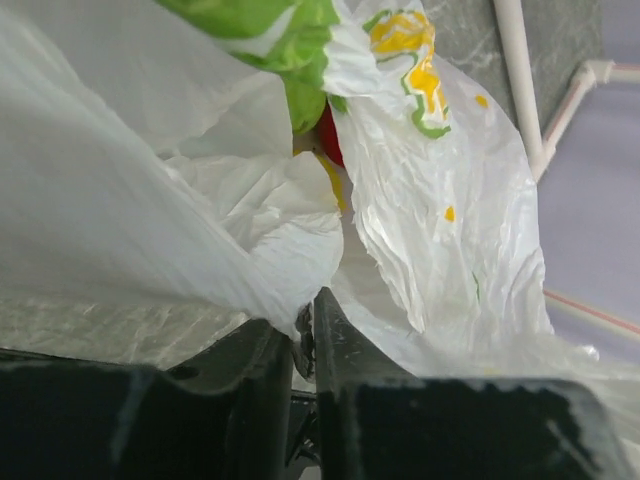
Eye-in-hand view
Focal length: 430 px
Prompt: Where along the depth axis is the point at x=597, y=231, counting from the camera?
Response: 0.75 m

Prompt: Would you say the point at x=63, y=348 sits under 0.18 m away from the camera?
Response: nope

